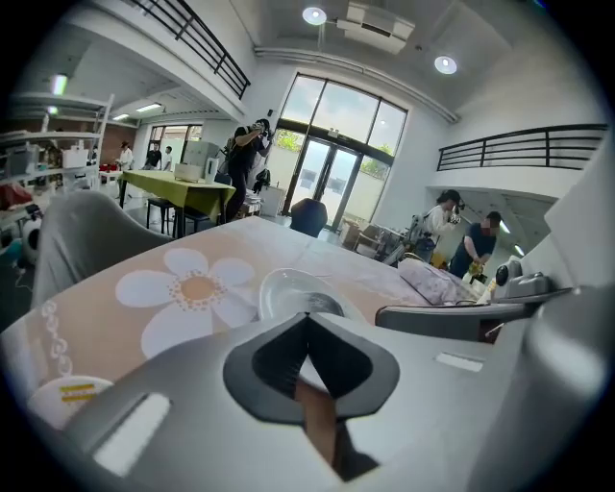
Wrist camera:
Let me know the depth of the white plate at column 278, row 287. Roughly 0.6 feet.
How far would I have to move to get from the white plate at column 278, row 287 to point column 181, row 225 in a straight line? Close to 3.8 feet.
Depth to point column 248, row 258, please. I'd estimate 0.8 feet.
